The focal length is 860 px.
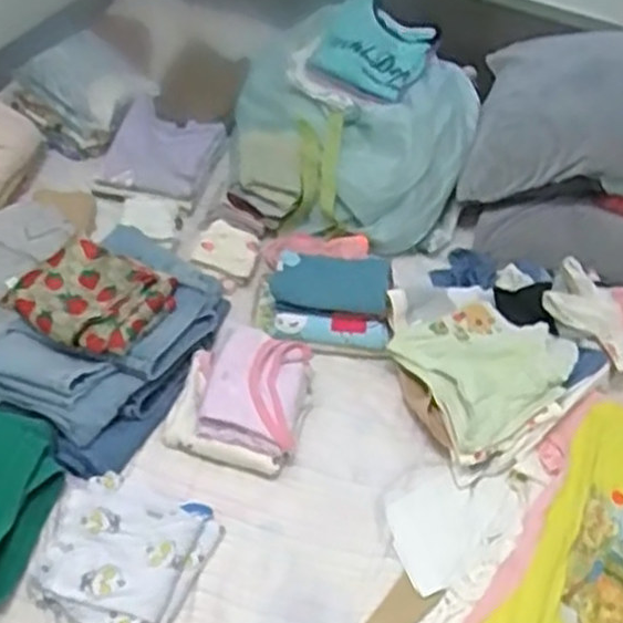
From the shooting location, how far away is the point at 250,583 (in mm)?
1006

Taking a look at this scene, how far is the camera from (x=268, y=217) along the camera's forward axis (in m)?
1.39

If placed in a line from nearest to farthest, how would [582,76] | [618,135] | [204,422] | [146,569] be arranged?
[146,569]
[204,422]
[618,135]
[582,76]

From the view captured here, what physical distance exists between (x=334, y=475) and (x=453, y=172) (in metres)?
0.57

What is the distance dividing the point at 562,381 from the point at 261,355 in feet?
1.33

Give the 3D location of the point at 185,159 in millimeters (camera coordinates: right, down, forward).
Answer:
(-229, -276, 1573)

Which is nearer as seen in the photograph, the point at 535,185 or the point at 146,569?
the point at 146,569

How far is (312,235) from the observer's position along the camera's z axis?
1418 mm

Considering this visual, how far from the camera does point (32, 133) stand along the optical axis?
1474mm

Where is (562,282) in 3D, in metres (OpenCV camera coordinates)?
(0.368, -0.042, 1.243)

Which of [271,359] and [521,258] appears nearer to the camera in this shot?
[271,359]

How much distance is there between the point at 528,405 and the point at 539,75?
24.74 inches

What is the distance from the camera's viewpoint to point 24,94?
150.3 cm

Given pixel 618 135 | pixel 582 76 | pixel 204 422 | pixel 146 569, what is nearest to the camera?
pixel 146 569

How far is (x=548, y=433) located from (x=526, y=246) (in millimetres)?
387

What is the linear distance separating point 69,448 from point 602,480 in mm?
675

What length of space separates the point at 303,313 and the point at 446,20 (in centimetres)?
68.0

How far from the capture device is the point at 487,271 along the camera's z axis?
1.39m

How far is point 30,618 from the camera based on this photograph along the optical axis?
962mm

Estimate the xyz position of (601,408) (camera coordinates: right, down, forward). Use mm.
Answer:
(399, 134, 1165)

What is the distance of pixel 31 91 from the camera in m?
1.50

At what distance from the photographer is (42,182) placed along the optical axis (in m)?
1.48

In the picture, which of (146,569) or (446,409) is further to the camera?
(446,409)
